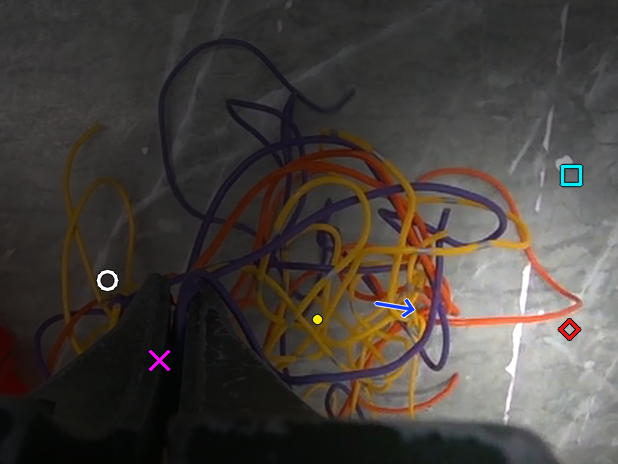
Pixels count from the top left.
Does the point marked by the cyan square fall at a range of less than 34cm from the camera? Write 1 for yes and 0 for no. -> 1
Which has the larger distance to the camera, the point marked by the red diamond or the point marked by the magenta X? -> the point marked by the red diamond
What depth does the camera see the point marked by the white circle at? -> 23cm
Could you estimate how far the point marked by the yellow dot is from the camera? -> 25cm
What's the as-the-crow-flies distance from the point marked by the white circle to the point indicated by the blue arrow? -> 12cm
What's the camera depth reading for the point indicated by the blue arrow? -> 25cm
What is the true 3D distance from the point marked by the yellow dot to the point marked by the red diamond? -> 11cm
